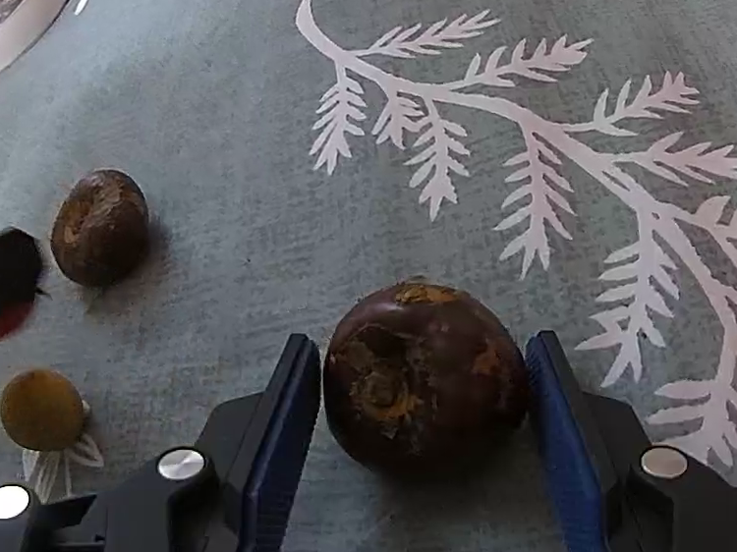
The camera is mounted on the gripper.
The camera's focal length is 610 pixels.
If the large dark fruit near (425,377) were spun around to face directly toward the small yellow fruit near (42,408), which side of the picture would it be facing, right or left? left
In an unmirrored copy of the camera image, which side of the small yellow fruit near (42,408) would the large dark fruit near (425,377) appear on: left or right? right
